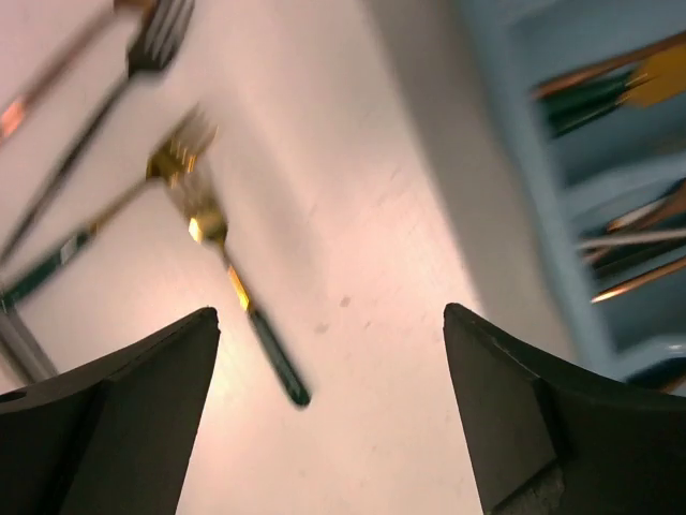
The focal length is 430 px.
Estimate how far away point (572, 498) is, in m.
0.069
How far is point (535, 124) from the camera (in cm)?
19.7
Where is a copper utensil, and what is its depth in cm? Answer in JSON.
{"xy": [19, 107], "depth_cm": 25.8}
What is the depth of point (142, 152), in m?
0.270
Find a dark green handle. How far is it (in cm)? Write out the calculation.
Location: (284, 369)
Edge pixels: (251, 311), (306, 406)
Size in pixels = √((306 - 251)² + (406 - 311)²) = 110 px
True size ≈ 8.3 cm
Depth = focal length · true size / size in pixels = 430 · 8.3 / 110 = 32.4 cm
